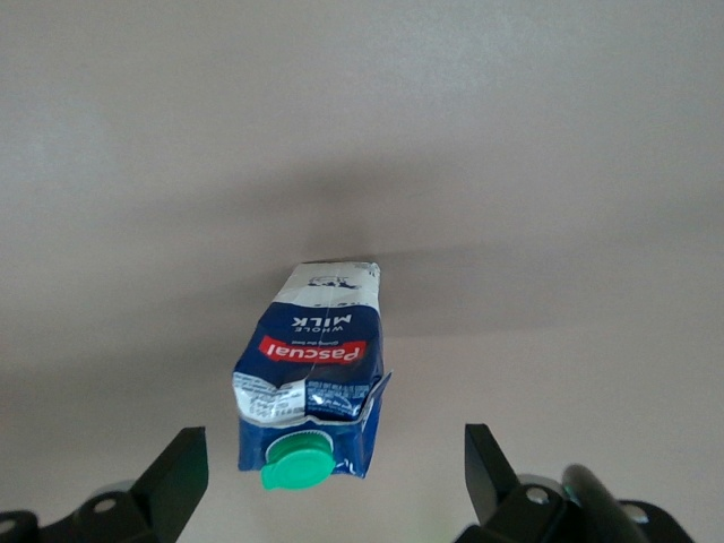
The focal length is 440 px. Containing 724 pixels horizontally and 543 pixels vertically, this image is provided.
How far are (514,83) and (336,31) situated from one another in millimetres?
140

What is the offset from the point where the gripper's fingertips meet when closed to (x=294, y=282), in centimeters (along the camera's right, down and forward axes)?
(-4.3, -5.3, 17.3)

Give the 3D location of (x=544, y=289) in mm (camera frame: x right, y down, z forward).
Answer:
(160, 14, 387)

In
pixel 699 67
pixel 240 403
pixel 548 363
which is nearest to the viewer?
pixel 240 403

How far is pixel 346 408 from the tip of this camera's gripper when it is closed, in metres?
0.037

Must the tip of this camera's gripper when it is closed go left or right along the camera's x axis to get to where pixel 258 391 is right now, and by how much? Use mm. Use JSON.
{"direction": "left", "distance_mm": 38}

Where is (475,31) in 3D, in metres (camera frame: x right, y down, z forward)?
(0.082, -0.179, 0.320)

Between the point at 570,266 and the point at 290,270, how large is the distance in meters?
0.247

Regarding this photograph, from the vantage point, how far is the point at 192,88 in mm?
344

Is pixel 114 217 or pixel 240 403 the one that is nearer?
pixel 240 403

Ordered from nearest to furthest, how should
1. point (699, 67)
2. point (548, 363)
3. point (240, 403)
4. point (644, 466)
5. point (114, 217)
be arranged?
point (240, 403), point (699, 67), point (114, 217), point (548, 363), point (644, 466)

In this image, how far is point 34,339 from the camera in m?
0.433

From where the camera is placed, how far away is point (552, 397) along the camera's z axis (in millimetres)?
426

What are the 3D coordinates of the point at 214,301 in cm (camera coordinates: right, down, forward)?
(-14.0, 2.6, 40.8)

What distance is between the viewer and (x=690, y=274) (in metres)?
0.376

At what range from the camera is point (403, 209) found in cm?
36.9

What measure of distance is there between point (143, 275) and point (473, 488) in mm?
363

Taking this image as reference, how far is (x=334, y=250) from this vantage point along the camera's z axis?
38.6 centimetres

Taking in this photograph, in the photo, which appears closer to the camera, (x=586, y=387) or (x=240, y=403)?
(x=240, y=403)

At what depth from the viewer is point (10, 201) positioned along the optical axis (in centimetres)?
38.4

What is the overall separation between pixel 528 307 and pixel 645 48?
218 millimetres

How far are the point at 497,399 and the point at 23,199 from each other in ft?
1.556

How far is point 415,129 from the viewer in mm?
347

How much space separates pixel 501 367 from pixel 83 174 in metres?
0.414

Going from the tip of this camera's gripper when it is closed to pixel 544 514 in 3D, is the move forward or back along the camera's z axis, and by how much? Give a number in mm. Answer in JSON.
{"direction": "back", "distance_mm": 66}

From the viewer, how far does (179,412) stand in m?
0.455
